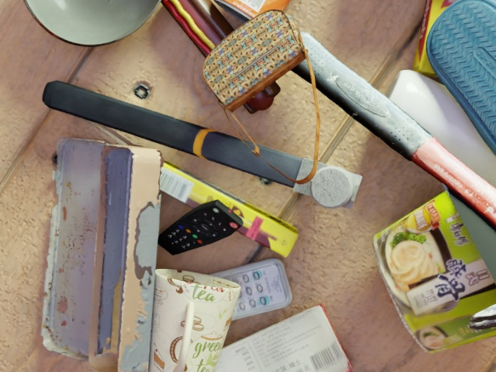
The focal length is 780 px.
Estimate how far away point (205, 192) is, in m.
0.732
